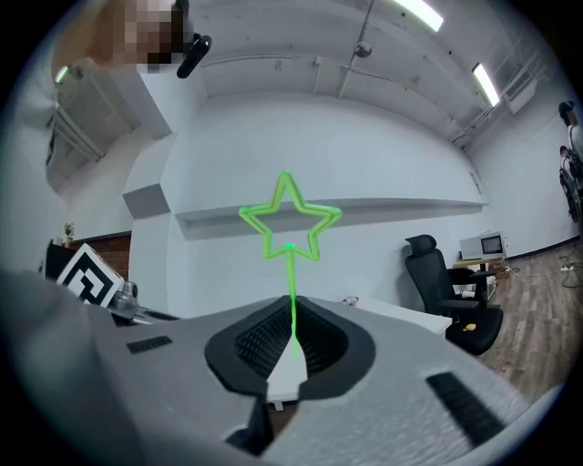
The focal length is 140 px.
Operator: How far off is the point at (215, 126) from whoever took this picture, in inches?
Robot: 41.5 inches.
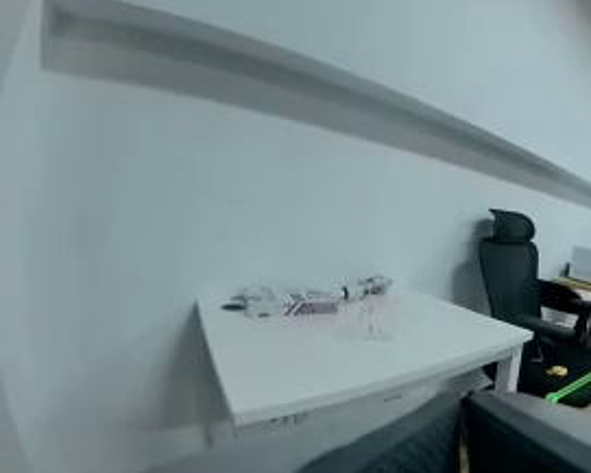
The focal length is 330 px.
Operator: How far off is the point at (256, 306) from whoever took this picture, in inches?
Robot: 38.0 inches.
